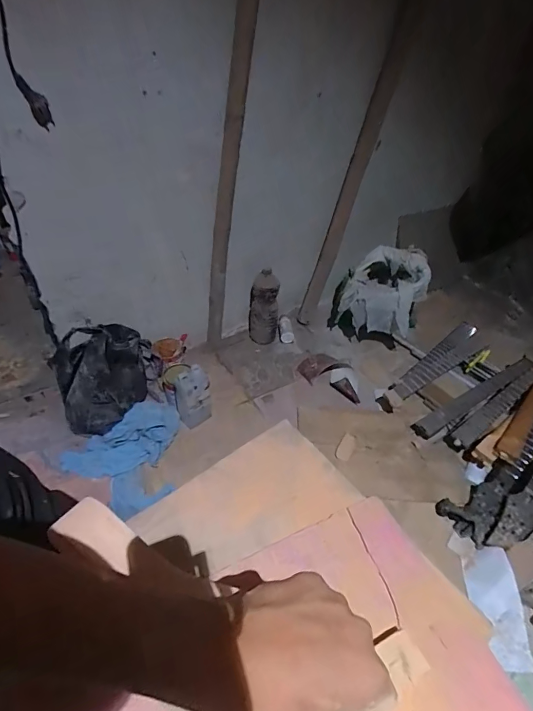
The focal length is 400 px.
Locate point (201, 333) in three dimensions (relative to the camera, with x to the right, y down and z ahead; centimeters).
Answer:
(-24.7, -8.2, 150.3)

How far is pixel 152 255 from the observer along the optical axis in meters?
1.23

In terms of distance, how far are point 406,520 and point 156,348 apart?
0.96m

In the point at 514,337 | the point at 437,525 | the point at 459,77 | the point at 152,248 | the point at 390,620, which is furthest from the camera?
the point at 514,337

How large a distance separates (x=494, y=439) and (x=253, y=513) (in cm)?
86.3

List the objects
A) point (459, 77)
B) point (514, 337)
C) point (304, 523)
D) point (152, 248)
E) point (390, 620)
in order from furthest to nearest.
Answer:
point (514, 337) > point (459, 77) > point (152, 248) > point (304, 523) > point (390, 620)

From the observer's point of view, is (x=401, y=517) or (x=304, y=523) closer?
(x=304, y=523)

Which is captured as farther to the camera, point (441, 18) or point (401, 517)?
point (441, 18)

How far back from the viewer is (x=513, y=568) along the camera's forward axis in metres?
0.94

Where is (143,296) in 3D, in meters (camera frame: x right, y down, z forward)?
(-0.412, -0.198, 1.326)

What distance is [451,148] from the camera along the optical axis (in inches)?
66.36

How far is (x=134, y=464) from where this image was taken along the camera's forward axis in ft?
3.76

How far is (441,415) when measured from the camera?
1.27 metres

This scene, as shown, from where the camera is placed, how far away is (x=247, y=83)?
0.95 meters

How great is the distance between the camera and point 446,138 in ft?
5.41

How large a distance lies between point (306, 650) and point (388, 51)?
1.55 m

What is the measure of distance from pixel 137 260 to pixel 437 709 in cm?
121.0

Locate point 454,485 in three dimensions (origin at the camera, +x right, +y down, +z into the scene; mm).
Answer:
(528, 367, 1120)

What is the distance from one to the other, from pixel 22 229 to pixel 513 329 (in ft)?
6.56

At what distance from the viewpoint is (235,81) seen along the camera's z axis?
0.92 metres

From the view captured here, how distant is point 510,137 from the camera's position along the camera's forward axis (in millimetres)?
1657

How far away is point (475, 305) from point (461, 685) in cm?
179.7

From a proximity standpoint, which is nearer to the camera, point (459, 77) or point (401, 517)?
point (401, 517)
